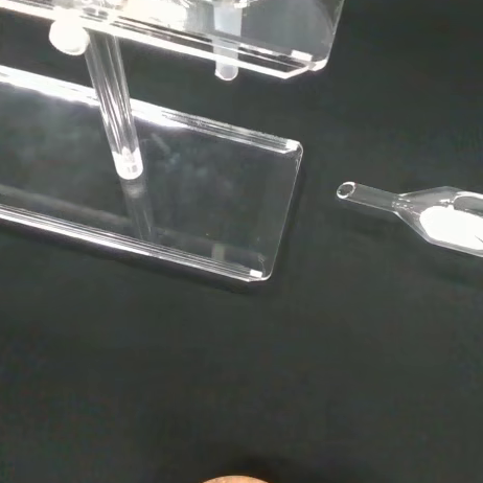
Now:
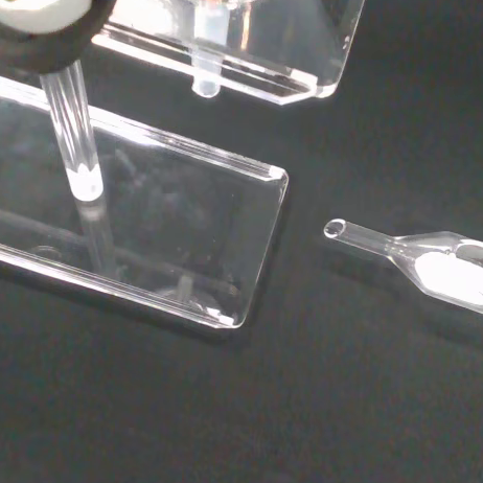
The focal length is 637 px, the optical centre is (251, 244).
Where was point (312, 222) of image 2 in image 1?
[326, 186]
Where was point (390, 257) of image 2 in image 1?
[396, 212]
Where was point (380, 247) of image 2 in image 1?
[387, 204]
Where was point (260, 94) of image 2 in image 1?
[269, 72]
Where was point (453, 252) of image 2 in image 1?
[451, 204]
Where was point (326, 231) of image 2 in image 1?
[339, 193]
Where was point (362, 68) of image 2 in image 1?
[364, 47]
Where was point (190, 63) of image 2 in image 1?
[213, 51]
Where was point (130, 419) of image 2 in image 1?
[179, 359]
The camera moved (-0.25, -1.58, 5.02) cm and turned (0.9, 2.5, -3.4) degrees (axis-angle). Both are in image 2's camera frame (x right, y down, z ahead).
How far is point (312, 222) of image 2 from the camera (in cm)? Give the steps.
In image 1: (326, 186)
Lens distortion: small
With the camera's turn undone = (326, 186) rotated by (-0.9, -2.5, 3.4) degrees = (301, 200)
Disparity in y = 200 - 222 = -22 px
Pixels from centre = 200 - 244 = -44 px
Depth = (focal length · move down - pixels from centre · move ahead) / disparity = (637 · (-1.58) - (-44) · 5.02) / (-22) = (-1006.46 - (-220.88)) / (-22) = -785.58 / (-22) = 35.7 cm
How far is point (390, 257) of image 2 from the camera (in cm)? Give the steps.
In image 1: (396, 212)
Lens distortion: small
With the camera's turn undone = (396, 212) rotated by (-0.9, -2.5, 3.4) degrees = (368, 230)
Disparity in y = 230 - 257 = -27 px
Pixels from centre = 230 - 244 = -14 px
Depth = (focal length · move down - pixels from centre · move ahead) / disparity = (637 · (-1.58) - (-14) · 5.02) / (-27) = (-1006.46 - (-70.28)) / (-27) = -936.18 / (-27) = 34.7 cm
